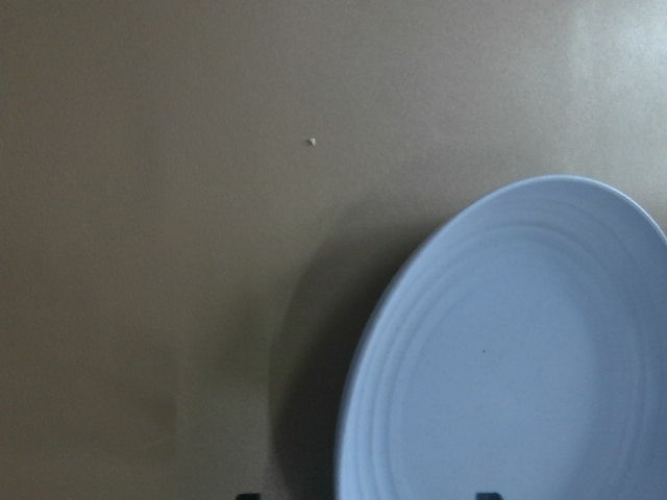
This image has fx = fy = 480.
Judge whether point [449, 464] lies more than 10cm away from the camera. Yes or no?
yes
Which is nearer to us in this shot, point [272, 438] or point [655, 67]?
Point [272, 438] is the nearer one.
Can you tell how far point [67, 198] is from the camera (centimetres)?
15.4cm from the camera.
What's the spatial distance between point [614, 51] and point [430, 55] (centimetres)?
Best guess: 12.8cm.
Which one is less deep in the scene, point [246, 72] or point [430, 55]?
Point [246, 72] is nearer.
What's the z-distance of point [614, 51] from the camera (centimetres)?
About 26.9cm.
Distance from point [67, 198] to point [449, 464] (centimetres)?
The distance is about 19.1cm.
